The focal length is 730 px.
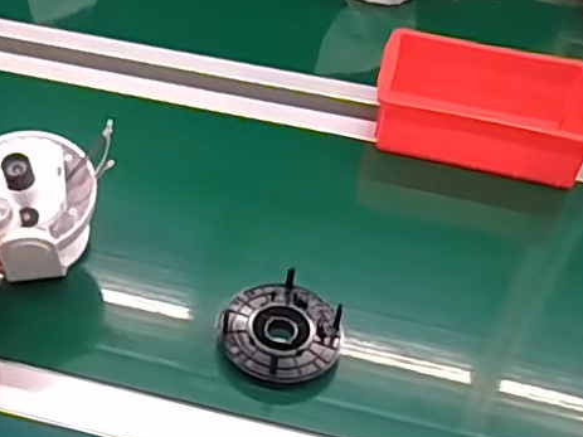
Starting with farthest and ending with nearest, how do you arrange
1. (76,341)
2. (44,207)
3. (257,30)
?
(257,30) → (76,341) → (44,207)

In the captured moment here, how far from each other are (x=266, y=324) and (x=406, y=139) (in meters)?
0.299

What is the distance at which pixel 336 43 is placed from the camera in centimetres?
115.6

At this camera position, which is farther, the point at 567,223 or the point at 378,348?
the point at 567,223

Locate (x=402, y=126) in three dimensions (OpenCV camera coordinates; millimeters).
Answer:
(120, -100, 801)

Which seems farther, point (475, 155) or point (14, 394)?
point (475, 155)

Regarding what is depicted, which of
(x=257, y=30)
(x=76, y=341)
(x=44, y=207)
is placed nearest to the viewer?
(x=44, y=207)

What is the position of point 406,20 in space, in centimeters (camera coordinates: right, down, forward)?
(17.5, -30.3, 112.9)

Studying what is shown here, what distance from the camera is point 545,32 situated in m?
1.234

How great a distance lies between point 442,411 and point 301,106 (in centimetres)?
52.8

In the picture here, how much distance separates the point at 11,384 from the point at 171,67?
542 mm

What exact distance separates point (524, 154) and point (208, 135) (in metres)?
0.490

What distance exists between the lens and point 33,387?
693mm

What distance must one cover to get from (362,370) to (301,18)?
0.767m

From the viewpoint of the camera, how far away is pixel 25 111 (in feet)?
3.375

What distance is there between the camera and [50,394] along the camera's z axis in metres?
0.696

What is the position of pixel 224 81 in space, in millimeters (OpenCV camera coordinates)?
(-96, -196, 1042)

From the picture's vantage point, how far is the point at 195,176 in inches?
44.40

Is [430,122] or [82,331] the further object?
[430,122]

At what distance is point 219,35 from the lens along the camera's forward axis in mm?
1261

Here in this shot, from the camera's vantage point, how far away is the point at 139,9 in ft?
4.107

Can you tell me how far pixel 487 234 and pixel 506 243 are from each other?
26 mm

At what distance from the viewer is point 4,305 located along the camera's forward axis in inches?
26.07
